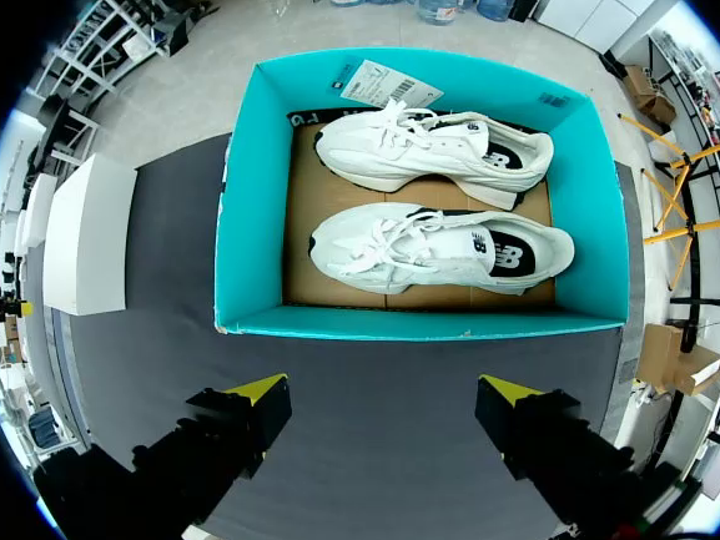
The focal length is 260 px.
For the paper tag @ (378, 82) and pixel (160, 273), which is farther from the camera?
Looks like pixel (160, 273).
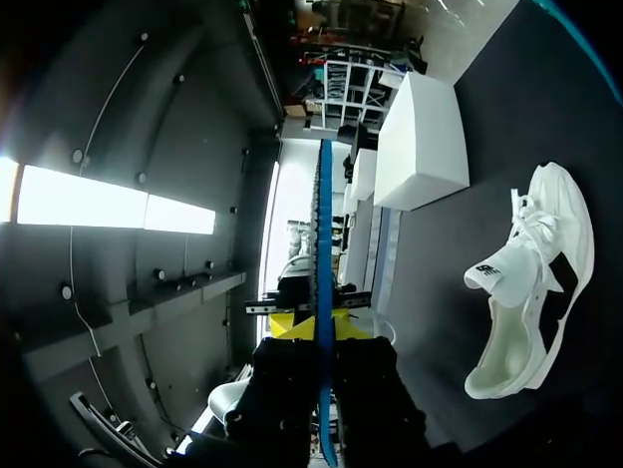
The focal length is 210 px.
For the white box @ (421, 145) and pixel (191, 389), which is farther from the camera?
Looks like pixel (191, 389).
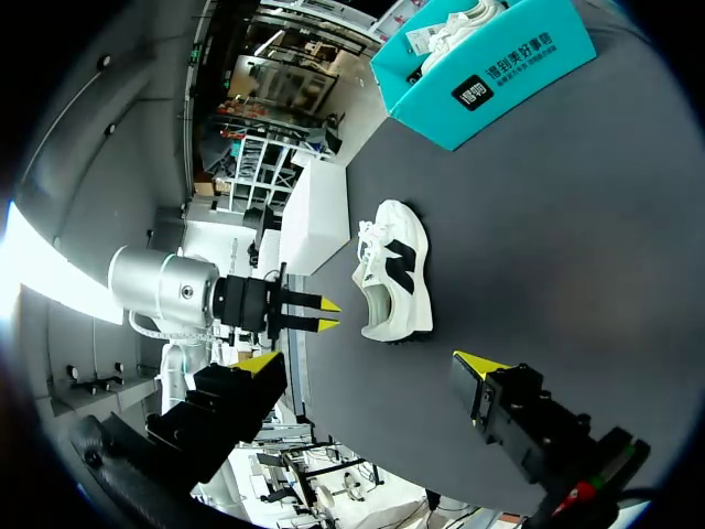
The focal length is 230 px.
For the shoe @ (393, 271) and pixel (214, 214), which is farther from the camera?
Looks like pixel (214, 214).
